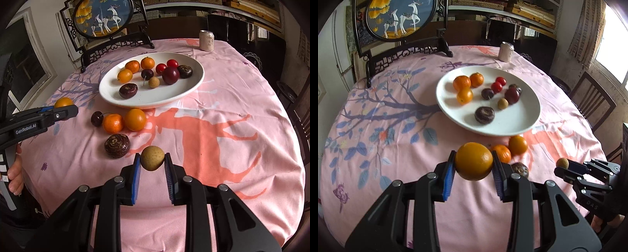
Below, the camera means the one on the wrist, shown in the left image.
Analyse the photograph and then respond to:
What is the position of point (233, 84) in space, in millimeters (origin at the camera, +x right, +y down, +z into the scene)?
(198, -104, 233)

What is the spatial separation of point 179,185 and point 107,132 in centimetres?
15.7

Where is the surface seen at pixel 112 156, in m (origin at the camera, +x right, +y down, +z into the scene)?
(-0.062, 0.045, 0.169)

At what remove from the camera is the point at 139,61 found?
33.9cm

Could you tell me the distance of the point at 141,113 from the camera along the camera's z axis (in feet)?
0.624

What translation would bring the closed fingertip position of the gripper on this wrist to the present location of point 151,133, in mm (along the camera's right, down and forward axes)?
(-5, -25, 67)

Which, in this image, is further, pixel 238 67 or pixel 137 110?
pixel 238 67

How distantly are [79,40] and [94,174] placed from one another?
1769mm

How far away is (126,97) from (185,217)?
23.7 cm

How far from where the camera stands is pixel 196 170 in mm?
145

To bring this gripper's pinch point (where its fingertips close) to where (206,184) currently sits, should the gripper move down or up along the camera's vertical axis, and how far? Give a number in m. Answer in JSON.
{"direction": "down", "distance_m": 0.038}

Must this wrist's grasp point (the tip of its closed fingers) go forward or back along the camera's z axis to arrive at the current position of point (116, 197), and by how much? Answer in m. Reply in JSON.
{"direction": "back", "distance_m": 0.067}

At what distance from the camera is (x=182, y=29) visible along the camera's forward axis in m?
0.846

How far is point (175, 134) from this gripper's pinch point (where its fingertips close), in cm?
7.0

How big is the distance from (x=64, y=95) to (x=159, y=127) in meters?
0.434

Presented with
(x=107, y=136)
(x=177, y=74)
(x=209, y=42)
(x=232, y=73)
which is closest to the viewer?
(x=107, y=136)

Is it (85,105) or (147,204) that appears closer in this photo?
(147,204)

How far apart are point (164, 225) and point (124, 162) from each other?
109 millimetres

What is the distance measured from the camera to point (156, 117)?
21.4cm

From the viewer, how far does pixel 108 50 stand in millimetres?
510

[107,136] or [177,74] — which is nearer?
[107,136]

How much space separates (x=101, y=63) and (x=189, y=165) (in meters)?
0.564

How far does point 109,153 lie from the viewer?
0.547 ft

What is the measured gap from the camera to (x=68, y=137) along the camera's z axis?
0.736ft

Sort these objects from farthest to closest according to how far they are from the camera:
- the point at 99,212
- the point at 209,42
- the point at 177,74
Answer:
the point at 209,42
the point at 177,74
the point at 99,212

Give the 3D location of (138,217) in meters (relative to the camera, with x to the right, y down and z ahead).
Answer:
(-0.019, 0.113, 0.114)

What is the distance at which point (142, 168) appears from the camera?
16.1cm
